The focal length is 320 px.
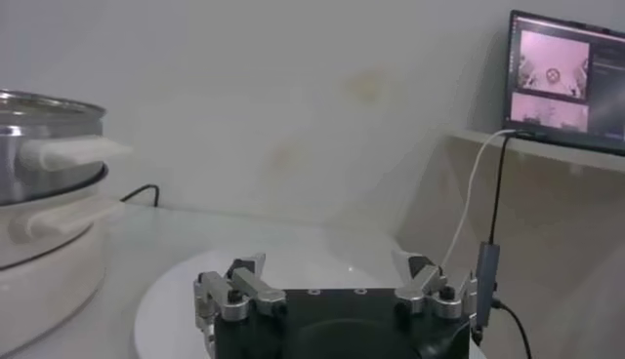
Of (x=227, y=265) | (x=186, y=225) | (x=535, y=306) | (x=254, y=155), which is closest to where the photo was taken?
(x=227, y=265)

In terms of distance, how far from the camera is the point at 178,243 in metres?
0.55

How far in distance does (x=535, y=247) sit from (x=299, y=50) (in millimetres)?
741

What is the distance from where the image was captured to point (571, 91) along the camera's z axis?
687 mm

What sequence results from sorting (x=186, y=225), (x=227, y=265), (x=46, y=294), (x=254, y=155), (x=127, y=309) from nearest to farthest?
1. (x=46, y=294)
2. (x=127, y=309)
3. (x=227, y=265)
4. (x=186, y=225)
5. (x=254, y=155)

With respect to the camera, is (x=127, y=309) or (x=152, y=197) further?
(x=152, y=197)

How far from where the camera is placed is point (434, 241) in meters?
0.81

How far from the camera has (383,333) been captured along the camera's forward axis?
134mm

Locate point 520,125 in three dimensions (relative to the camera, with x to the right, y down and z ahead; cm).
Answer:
(42.8, -12.5, 66.3)

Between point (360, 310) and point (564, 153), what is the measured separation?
1.390 feet

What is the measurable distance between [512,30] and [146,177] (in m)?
0.84

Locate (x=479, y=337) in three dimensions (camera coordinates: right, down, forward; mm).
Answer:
(242, 222, 467)

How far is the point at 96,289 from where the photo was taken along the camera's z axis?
1.274ft

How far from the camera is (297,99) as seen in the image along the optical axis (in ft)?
2.23

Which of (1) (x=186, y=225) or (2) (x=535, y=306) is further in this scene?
(2) (x=535, y=306)

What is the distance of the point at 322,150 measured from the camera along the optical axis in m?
0.71

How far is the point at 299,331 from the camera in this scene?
0.14 m

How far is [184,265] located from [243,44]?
0.45m

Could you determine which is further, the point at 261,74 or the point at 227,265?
the point at 261,74

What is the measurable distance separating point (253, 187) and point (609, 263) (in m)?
0.89

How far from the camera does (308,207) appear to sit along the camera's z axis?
0.74m

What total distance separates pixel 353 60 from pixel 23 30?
2.080ft

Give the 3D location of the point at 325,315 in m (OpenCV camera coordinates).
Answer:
(0.005, 0.059, 0.147)
